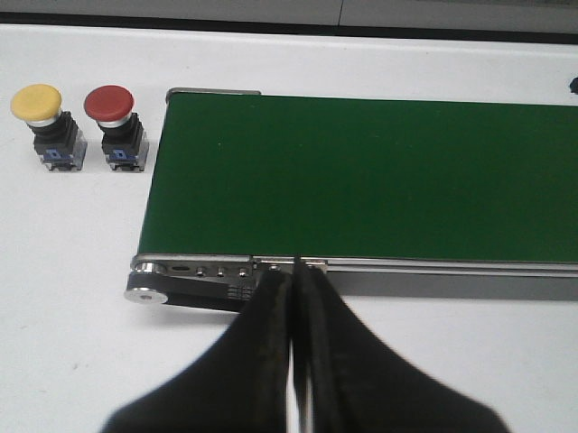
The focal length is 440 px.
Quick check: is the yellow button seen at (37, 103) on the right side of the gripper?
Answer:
no
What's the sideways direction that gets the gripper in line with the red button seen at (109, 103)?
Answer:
left
